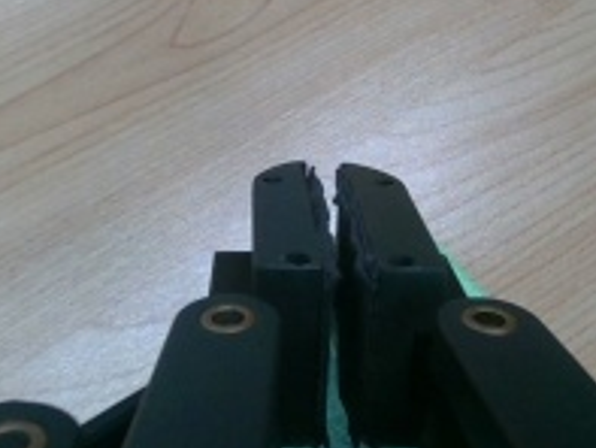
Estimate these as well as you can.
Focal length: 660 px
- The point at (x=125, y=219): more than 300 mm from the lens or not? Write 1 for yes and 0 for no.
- 0
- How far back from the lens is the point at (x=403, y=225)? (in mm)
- 94 mm, roughly.
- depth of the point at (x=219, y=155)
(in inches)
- I'd say 6.1 in.
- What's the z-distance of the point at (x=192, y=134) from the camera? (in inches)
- Depth: 6.2 in.
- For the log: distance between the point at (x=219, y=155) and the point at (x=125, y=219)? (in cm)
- My estimate is 2.7 cm.
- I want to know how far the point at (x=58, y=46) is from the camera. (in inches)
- Estimated at 6.3 in.
